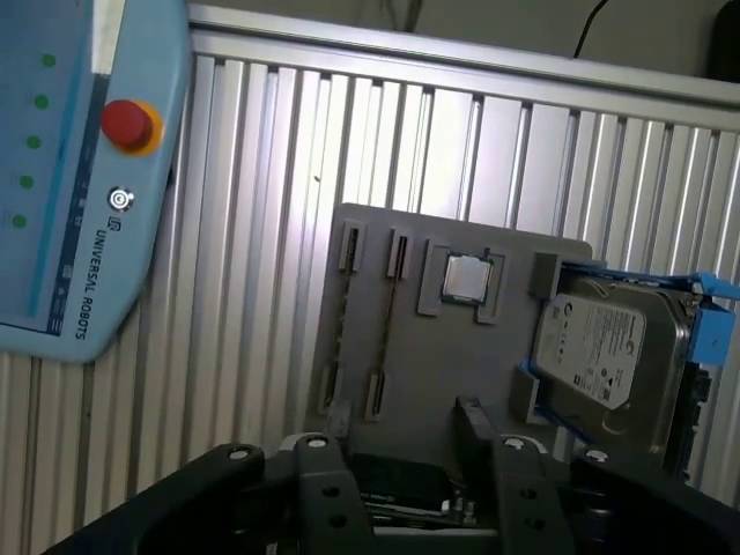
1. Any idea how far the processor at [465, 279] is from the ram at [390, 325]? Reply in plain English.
Between the processor at [465, 279] and the ram at [390, 325], the distance is 2.7 inches.
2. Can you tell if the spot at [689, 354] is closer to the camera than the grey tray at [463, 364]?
Yes.
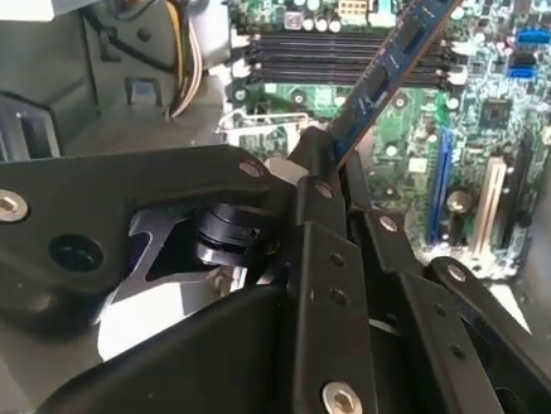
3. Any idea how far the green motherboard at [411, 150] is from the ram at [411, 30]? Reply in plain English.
Between the green motherboard at [411, 150] and the ram at [411, 30], the distance is 10.1 inches.
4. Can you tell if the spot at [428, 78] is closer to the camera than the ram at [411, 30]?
No.
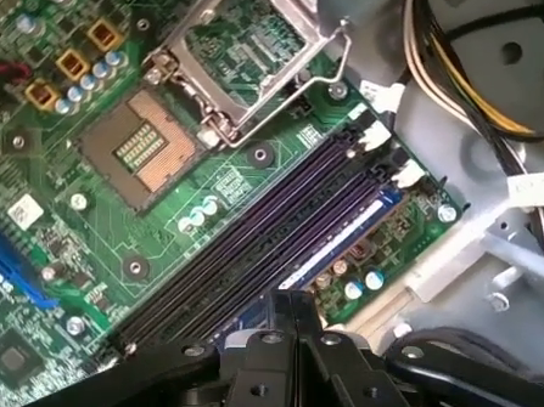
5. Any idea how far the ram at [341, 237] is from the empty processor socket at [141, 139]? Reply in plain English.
Between the ram at [341, 237] and the empty processor socket at [141, 139], the distance is 3.7 inches.
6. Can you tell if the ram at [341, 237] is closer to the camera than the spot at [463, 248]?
Yes.
